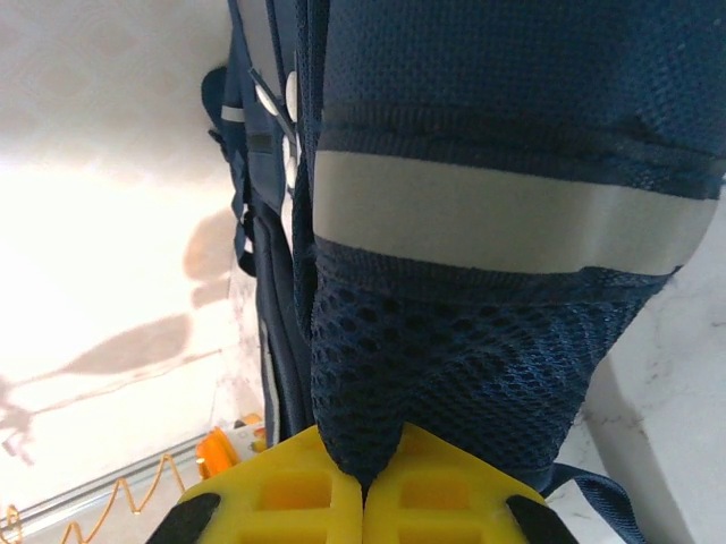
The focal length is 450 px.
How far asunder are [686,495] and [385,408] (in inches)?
7.80

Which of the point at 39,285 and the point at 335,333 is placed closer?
the point at 335,333

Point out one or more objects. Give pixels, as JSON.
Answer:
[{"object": "grey reflective band", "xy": [499, 210]}]

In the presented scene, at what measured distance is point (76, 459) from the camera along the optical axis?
717 millimetres

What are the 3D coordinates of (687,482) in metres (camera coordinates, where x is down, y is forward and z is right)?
(0.088, 0.189, 0.139)

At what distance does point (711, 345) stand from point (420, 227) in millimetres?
173

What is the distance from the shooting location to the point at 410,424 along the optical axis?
85mm

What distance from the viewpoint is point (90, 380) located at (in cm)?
58.7

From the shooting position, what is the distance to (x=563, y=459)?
237 mm

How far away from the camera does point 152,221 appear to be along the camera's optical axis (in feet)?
1.51

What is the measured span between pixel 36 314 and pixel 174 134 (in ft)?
0.80

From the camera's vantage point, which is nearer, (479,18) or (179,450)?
(479,18)

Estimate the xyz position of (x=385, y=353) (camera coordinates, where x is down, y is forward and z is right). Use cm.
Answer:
(1.1, 6.3, 0.3)

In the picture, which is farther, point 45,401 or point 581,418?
point 45,401

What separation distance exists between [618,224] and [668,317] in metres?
0.15

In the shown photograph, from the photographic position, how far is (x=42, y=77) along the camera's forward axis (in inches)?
12.26

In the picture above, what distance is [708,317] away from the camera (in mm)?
170

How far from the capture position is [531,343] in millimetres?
71
